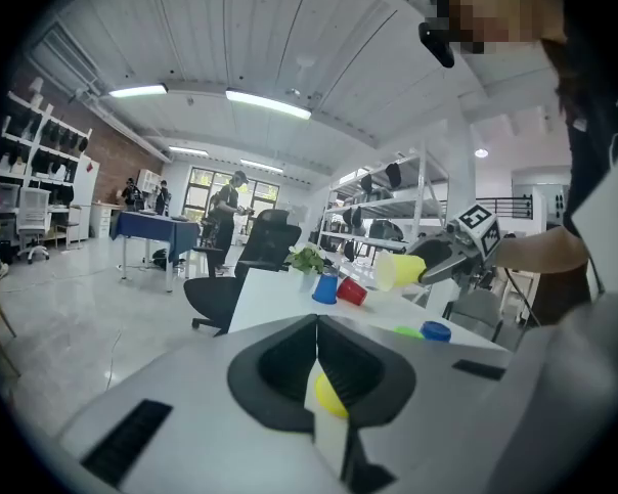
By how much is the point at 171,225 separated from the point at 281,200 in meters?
4.006

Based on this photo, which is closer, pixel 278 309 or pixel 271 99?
pixel 278 309

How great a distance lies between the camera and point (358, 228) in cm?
202.6

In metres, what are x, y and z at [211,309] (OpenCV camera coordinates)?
(-0.537, 0.346, 0.747)

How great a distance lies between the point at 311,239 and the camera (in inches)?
211.84

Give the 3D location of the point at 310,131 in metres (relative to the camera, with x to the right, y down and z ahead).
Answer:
(0.015, -2.275, 2.605)

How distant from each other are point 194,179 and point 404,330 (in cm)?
616.2

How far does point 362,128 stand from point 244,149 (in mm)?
2902

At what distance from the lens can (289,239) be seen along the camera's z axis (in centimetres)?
117.8

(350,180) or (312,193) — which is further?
(312,193)

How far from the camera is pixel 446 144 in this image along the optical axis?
1707mm

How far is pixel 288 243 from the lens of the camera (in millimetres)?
1169

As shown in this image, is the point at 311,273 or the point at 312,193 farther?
the point at 312,193

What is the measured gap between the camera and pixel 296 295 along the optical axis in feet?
1.403

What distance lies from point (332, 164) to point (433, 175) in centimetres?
304.8

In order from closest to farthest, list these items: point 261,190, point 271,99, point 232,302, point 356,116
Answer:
point 232,302
point 271,99
point 356,116
point 261,190

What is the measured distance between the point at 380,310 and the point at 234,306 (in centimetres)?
79.6

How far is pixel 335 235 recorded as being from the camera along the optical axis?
93.61 inches

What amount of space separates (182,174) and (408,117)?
6410mm

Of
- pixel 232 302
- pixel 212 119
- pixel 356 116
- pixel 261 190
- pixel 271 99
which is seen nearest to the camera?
pixel 232 302

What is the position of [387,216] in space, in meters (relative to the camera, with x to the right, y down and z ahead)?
(1.156, -0.451, 2.106)

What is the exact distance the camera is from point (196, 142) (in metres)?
3.060

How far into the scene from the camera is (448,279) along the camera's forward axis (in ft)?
3.660
